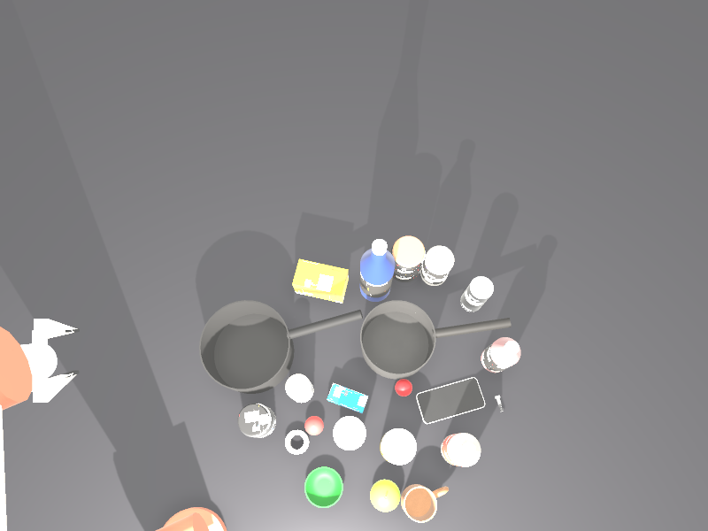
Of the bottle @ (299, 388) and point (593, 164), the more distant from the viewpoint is point (593, 164).
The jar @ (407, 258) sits 130 centimeters from the camera.
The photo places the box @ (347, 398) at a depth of 130 centimeters.
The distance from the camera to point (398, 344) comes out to 137 centimeters.
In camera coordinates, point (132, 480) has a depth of 128 centimeters.
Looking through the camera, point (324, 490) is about 127 centimeters away.
